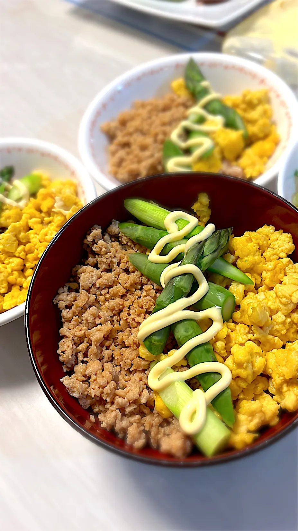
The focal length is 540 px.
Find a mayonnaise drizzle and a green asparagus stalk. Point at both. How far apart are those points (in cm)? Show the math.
Mayonnaise drizzle: pixel (179, 314), depth: about 23.5 cm
Green asparagus stalk: pixel (158, 223), depth: about 26.7 cm
Gap across the image: about 4.3 cm
Depth gap = 26.7 - 23.5 = 3.2 cm
Distance = sqrt(gap across the image^2 + depth gap^2) = sqrt(4.3^2 + 3.2^2) = 5.4 cm
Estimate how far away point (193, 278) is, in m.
0.245
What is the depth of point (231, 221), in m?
0.276
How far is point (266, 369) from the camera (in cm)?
23.5
